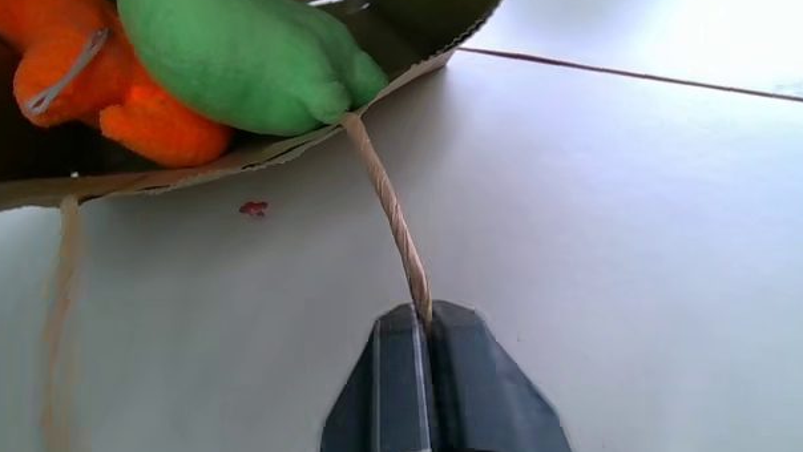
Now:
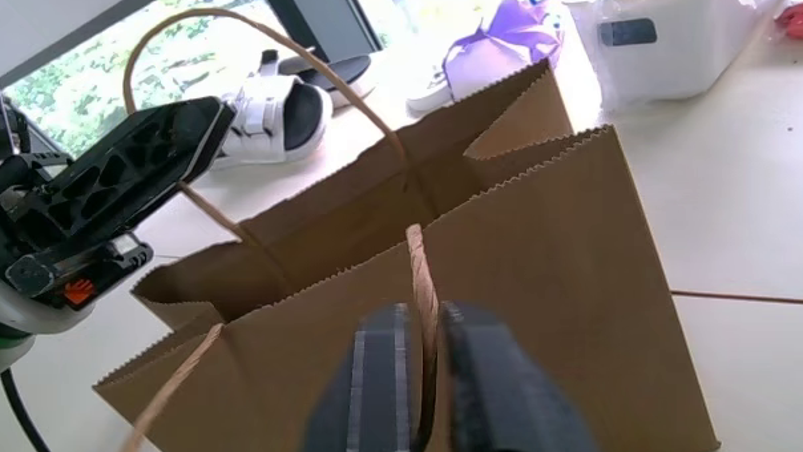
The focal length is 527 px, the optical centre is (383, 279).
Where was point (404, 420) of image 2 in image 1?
on the gripper
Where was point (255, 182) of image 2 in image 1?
out of view
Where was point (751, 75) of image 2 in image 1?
out of view
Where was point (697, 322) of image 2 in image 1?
[565, 82]
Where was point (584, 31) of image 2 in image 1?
out of view
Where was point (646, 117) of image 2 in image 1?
out of view
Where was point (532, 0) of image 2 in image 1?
out of view
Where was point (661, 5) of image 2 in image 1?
out of view
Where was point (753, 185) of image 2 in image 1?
out of view
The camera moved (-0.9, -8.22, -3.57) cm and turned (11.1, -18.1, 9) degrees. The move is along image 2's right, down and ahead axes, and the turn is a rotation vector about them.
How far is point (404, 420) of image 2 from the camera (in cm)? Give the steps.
In image 1: it moves with the camera, so can't triangulate
Depth by eye ≈ 6.7 cm
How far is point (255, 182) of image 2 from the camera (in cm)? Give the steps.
In image 1: out of view, so can't triangulate
Depth by eye ≈ 61.5 cm
